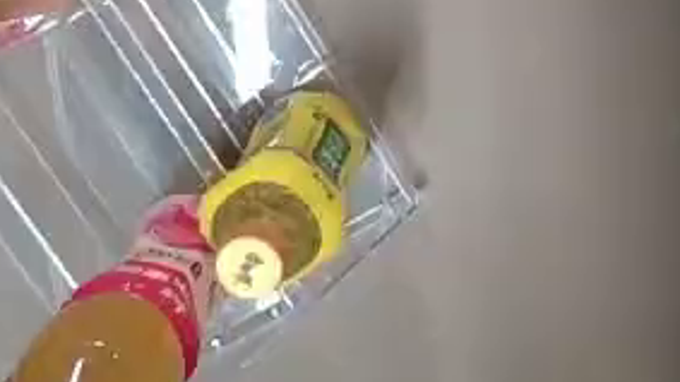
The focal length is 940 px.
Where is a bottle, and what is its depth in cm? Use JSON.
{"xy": [272, 217], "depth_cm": 41.2}
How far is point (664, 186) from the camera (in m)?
0.598
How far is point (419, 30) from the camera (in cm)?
58.1
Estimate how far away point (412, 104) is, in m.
0.592
